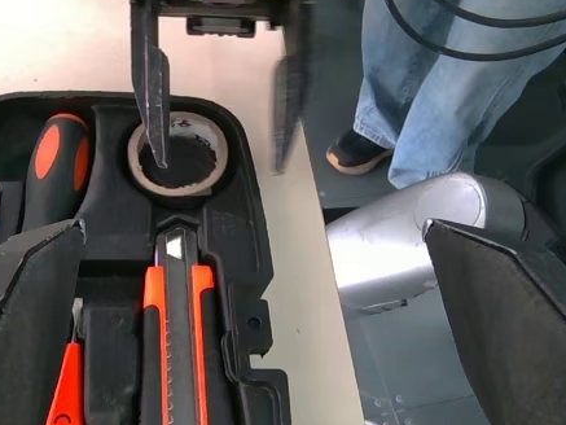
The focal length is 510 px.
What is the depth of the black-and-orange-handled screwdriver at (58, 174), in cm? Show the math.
Actual span: about 2.6 cm
Edges: (29, 169), (87, 179)
Apparent span = sqrt((87 - 29)^2 + (179 - 169)^2) = 59 px
Distance = focal length * actual span / apparent span = 510 * 2.6 / 59 = 22.5 cm
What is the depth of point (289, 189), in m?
0.27
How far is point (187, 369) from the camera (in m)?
0.19
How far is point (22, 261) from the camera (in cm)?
7.6
